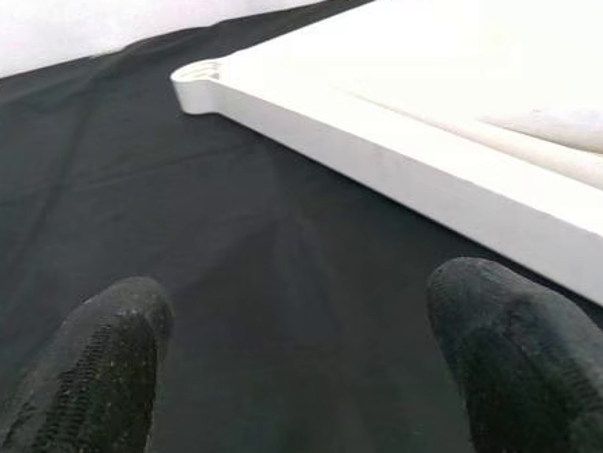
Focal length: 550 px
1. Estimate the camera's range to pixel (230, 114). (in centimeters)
43.6cm
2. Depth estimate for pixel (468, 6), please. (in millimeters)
470mm
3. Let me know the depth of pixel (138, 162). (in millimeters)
419mm
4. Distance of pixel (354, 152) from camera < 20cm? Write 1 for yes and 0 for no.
0
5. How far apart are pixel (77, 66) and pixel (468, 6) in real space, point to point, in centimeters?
45.3cm
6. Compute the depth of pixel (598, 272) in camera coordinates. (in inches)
8.7in
